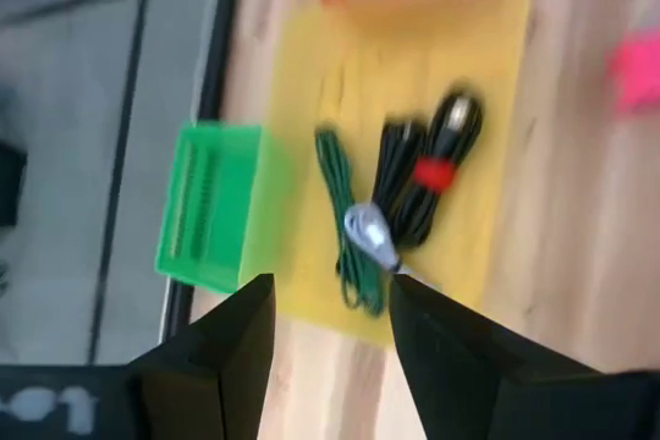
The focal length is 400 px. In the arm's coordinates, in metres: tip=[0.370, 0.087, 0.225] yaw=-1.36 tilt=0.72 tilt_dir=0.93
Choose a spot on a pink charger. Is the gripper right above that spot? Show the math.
Pink charger: at (650, 60)
Going straight down, the gripper lands at: (460, 291)
Offset right in the image ≈ 0.122 m
Offset up in the image ≈ 0.135 m
Image right, in the arm's axes = (cos(yaw), sin(yaw)) = (cos(-1.36), sin(-1.36)) = (0.209, -0.978)
Image up, in the arm's axes = (-sin(yaw), cos(yaw)) = (0.978, 0.209)
Move = offset right * image right + offset up * image up = 0.122 * (0.209, -0.978) + 0.135 * (0.978, 0.209) = (0.158, -0.091) m
Target = tip + move = (0.370, 0.087) + (0.158, -0.091) = (0.528, -0.004) m
Distance to move = sqrt(0.158^2 + (-0.091)^2) = 0.182 m
Lined up (within 0.02 m)? 0.182 >= 0.02, so no
